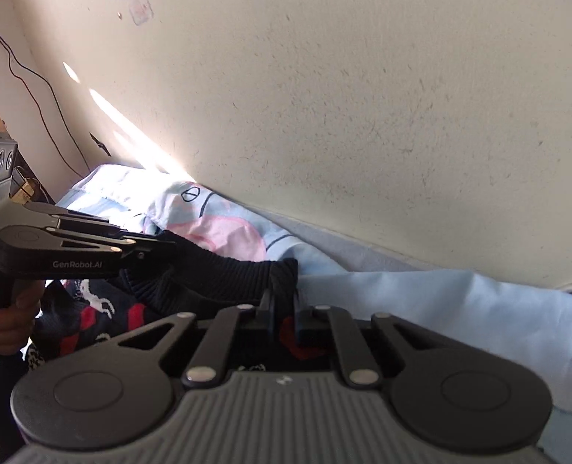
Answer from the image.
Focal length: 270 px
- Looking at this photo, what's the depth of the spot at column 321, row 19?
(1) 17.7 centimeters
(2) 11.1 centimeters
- (2) 11.1 centimeters
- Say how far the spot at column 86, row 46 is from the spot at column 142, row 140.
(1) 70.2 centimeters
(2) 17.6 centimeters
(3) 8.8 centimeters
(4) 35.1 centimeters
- (2) 17.6 centimeters
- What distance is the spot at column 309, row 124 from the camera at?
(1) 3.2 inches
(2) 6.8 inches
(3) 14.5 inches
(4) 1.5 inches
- (2) 6.8 inches
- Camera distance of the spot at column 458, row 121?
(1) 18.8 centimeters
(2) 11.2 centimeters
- (2) 11.2 centimeters
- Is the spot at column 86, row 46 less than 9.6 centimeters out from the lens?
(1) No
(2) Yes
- (1) No
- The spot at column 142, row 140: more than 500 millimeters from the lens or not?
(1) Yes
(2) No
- (2) No
